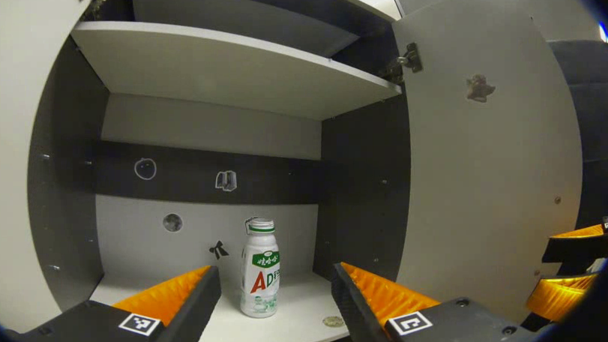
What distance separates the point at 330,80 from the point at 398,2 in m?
0.306

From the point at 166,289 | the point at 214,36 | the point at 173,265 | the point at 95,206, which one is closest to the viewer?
the point at 166,289

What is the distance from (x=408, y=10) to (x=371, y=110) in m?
0.270

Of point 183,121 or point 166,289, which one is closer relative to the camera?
point 166,289

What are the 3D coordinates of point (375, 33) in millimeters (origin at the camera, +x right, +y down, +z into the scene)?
(160, -317, 406)

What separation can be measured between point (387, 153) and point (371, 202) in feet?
0.353

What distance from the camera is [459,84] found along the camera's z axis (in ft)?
0.875

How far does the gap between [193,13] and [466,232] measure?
24.85 inches

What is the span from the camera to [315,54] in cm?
54.7

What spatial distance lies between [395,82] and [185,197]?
47.5 centimetres

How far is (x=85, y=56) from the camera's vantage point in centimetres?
19.8

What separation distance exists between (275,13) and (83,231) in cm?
58.3

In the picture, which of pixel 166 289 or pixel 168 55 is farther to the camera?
pixel 168 55

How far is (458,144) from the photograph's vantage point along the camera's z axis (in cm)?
27.8

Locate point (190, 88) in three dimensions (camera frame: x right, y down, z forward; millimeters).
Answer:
(-203, -170, 375)

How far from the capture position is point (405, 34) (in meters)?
0.342

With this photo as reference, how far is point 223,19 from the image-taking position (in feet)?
1.246

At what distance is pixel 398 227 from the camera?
0.367m

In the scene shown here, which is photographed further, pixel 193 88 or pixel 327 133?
pixel 327 133

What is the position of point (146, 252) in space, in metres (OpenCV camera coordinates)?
(-0.321, 0.203, 0.398)

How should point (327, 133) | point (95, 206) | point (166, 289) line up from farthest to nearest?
1. point (327, 133)
2. point (95, 206)
3. point (166, 289)

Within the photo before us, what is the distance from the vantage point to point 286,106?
1.614 ft

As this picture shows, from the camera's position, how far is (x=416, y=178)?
0.343 metres
